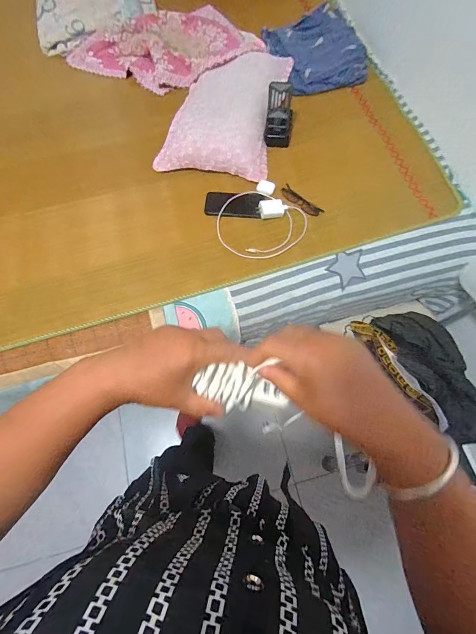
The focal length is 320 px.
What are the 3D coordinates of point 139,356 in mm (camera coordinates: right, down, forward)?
(-92, 37, 300)

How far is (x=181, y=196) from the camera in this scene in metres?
0.915

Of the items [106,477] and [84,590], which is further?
[106,477]

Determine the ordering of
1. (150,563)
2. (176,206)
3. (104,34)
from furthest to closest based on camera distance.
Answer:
1. (104,34)
2. (176,206)
3. (150,563)

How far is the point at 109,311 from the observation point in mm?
799

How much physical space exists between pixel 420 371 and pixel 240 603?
78.1cm

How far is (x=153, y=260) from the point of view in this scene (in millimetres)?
841

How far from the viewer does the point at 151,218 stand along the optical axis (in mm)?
888

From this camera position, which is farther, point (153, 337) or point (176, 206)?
point (176, 206)

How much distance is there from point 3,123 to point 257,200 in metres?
0.913

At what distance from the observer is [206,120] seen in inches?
36.64

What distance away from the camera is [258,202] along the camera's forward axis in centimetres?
88.8

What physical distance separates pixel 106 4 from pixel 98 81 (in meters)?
0.252

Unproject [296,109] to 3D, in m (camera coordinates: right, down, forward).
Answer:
(0.191, -0.677, 1.054)

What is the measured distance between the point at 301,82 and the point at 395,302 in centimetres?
78.8

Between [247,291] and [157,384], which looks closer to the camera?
[157,384]

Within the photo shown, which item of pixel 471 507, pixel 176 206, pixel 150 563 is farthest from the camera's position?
pixel 176 206

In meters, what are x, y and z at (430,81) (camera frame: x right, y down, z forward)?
(0.585, -0.714, 0.981)

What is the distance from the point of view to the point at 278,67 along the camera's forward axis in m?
1.060

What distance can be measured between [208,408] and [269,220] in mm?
672

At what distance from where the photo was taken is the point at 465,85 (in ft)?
3.006

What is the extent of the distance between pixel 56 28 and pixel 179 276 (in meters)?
1.100

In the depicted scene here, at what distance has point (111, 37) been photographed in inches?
45.38
